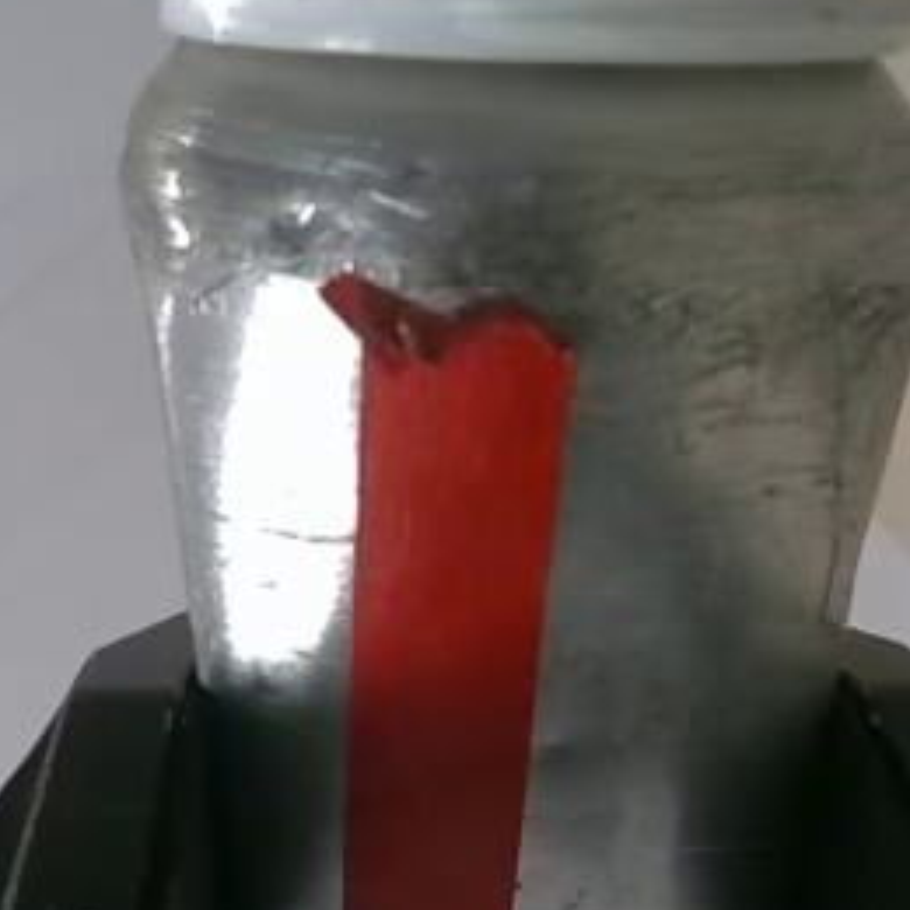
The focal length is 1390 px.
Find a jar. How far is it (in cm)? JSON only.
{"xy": [530, 162], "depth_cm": 5.9}
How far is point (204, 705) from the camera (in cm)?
8.1
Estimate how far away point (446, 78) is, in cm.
6.0
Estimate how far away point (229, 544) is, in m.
0.07
